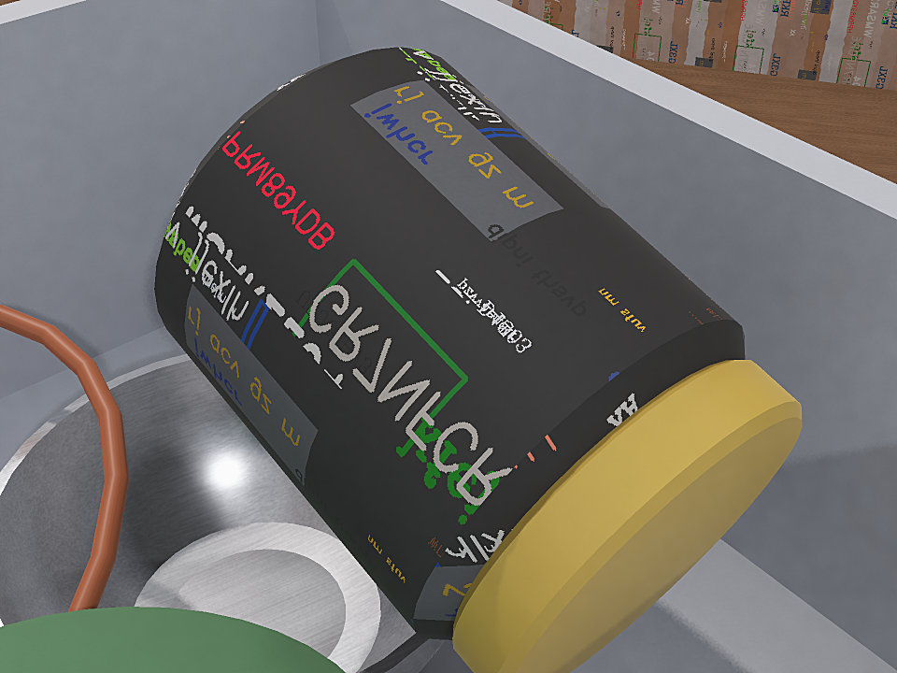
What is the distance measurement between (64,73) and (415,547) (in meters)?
0.20

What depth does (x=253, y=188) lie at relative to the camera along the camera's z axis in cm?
21.8

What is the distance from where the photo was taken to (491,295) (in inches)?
7.87

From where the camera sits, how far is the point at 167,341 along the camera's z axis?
0.40 metres

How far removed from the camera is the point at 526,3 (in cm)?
240.3

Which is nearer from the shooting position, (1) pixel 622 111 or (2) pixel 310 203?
(2) pixel 310 203

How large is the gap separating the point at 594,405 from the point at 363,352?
1.63 inches

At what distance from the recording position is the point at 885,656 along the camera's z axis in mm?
294

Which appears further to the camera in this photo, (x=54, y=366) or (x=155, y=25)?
(x=54, y=366)

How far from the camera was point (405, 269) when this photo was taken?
8.05 inches

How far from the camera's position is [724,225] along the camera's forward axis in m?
0.28

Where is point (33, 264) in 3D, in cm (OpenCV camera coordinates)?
(-12.6, -2.2, 35.8)

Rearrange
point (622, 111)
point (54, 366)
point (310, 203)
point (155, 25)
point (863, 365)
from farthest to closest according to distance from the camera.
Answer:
point (54, 366), point (155, 25), point (622, 111), point (863, 365), point (310, 203)

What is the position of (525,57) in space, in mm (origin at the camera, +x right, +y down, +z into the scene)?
(20, -73, 309)

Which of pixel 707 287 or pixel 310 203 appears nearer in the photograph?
pixel 310 203

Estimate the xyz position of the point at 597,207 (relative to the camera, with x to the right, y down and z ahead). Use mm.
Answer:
(28, -24, 224)

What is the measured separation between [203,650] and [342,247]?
0.278ft

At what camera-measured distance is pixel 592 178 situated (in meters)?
0.31

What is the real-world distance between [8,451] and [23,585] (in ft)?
0.28

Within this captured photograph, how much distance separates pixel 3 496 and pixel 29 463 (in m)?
0.01

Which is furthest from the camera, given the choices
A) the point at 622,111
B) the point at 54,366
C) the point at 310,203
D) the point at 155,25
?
the point at 54,366

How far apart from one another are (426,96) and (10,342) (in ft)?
0.65

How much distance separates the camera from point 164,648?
0.751ft
